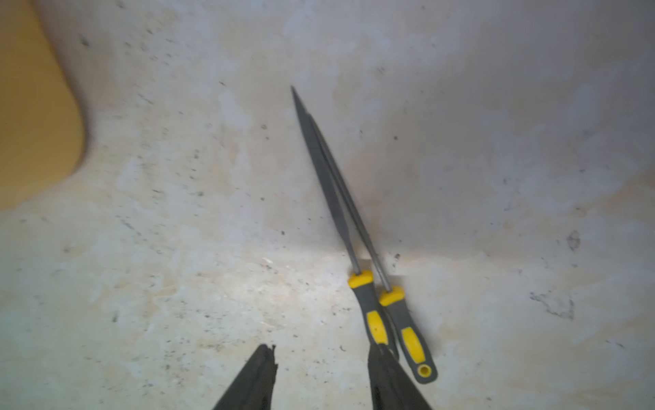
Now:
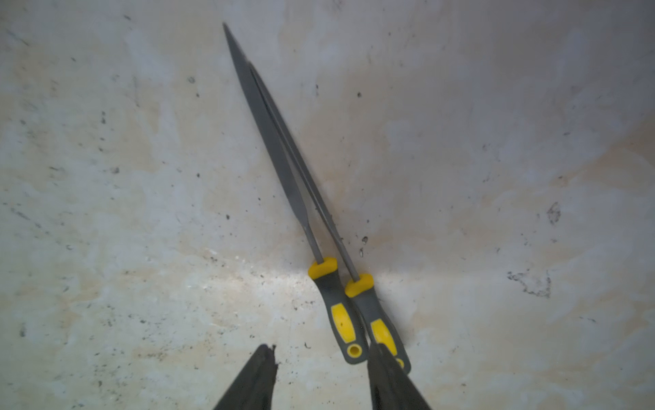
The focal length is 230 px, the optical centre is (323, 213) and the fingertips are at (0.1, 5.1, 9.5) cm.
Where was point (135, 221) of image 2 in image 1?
[211, 233]
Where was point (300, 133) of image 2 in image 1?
[346, 167]
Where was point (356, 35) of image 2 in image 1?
[394, 93]
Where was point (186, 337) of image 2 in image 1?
[240, 332]
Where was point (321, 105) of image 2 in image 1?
[364, 146]
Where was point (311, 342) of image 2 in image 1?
[346, 345]
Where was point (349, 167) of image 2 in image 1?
[385, 195]
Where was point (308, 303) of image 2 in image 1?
[346, 310]
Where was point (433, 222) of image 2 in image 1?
[459, 244]
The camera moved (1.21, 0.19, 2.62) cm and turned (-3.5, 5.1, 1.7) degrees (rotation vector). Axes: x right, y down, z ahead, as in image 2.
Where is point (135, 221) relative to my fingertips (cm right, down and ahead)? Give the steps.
In image 1: (211, 233)
Lens distortion: small
Without the rotation = (211, 233) rotated by (3.5, -5.1, -1.7) degrees = (185, 223)
Disparity in x = 185 - 135 = 50 px
Pixels from centre = 185 - 323 = -138 px
Depth = (focal length * move right - pixels from centre * move ahead) / disparity = (230 * 1.21 - (-138) * 2.62) / 50 = (278.3 - (-361.56)) / 50 = 639.86 / 50 = 12.8 cm
Right of the camera = (x - centre x) * depth / focal length = (135 - 323) * 12.8 / 230 = -10.5 cm
Down from the camera = (y - centre y) * depth / focal length = (221 - 213) * 12.8 / 230 = 0.4 cm
Offset = (right, down, depth) - fingertips = (-10.5, 0.4, 12.8) - (0.1, 5.1, 9.5) = (-10.6, -4.7, 3.3) cm
Would closing now pinch that exact spot? no
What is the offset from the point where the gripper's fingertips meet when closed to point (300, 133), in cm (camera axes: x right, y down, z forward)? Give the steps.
In image 1: (346, 167)
Lens distortion: small
Without the rotation = (346, 167) rotated by (3.5, -5.1, -1.7) degrees = (324, 152)
Disparity in x = 324 - 300 = 24 px
Pixels from centre = 324 - 323 = 1 px
Depth = (focal length * move right - pixels from centre * move ahead) / disparity = (230 * 1.21 - 1 * 2.62) / 24 = (278.3 - 2.62) / 24 = 275.68 / 24 = 11.5 cm
Right of the camera ≈ -1.2 cm
Down from the camera ≈ -3.7 cm
Offset = (right, down, depth) - fingertips = (-1.2, -3.7, 11.5) - (0.1, 5.1, 9.5) = (-1.3, -8.8, 2.0) cm
Would closing now pinch that exact spot? no
